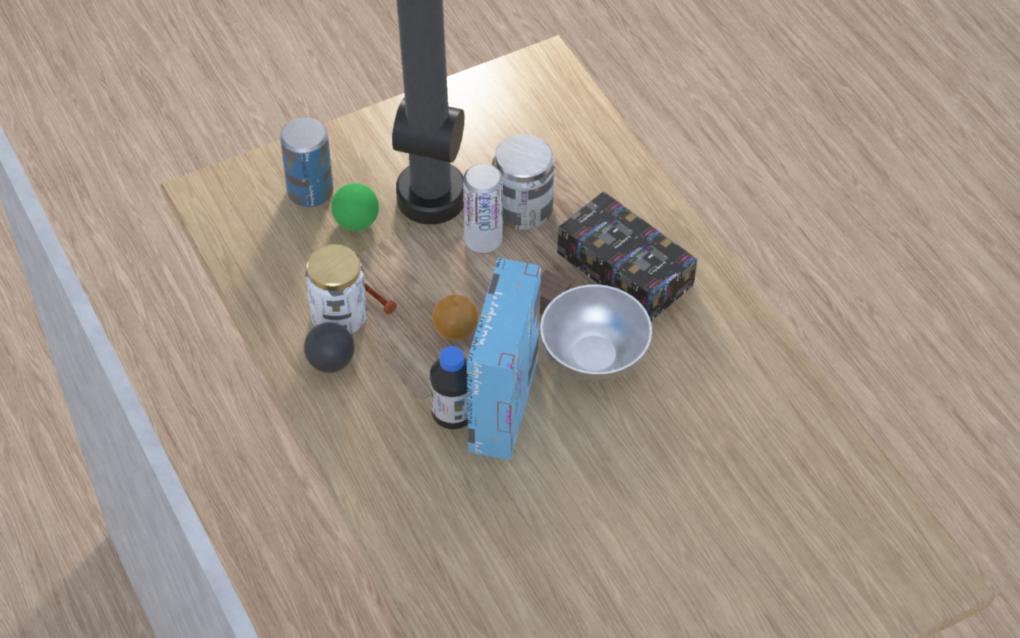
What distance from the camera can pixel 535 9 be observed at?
4.064m

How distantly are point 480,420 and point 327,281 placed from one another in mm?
280

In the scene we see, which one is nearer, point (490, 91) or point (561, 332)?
point (561, 332)

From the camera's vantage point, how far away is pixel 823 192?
374.9cm

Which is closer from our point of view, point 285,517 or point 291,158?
point 291,158

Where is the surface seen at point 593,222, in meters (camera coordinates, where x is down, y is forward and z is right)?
(-0.131, 2.541, 0.114)

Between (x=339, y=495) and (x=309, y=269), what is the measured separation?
11.78 inches

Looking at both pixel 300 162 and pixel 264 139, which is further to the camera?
pixel 264 139

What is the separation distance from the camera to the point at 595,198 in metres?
2.567

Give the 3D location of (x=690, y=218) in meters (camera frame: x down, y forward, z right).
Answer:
(-0.141, 2.624, 0.255)

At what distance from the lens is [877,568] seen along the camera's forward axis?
2286mm

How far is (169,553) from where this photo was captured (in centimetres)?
226.4

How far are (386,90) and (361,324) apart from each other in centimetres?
150.1

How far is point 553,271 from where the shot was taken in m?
2.563

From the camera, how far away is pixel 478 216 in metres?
2.515

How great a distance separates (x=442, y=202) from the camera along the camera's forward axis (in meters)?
2.591

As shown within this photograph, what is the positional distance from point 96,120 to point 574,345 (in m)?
1.724
